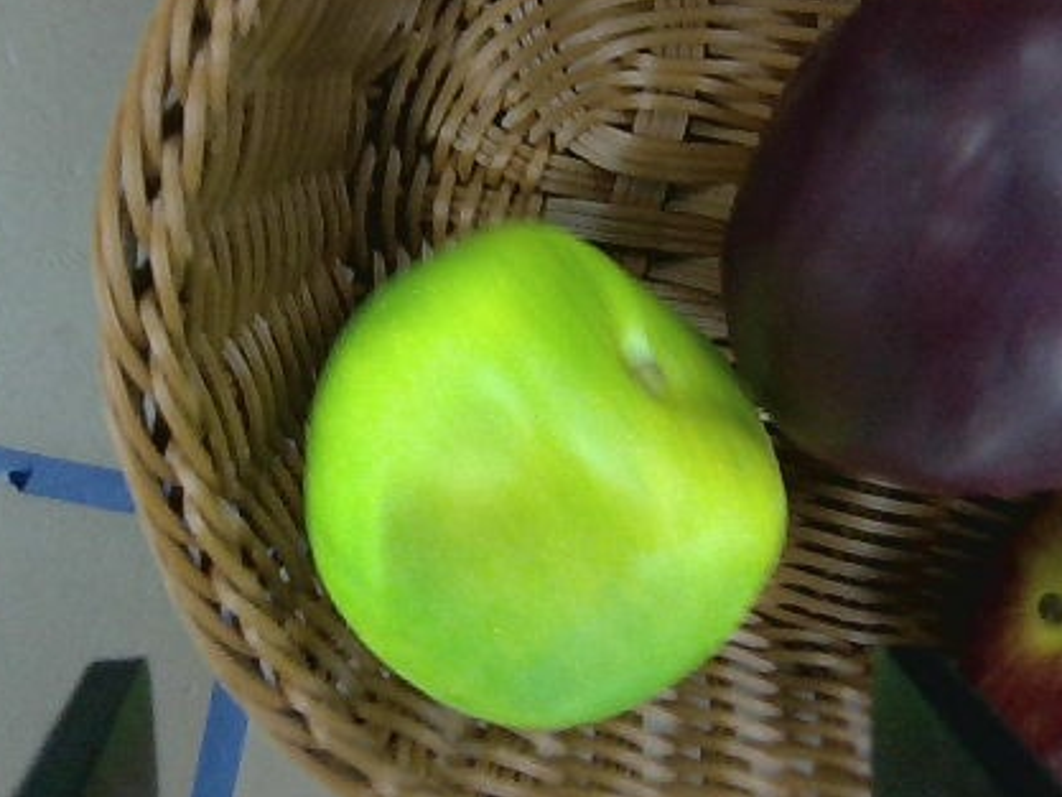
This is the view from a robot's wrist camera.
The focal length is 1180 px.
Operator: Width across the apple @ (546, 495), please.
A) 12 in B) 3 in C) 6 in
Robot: B
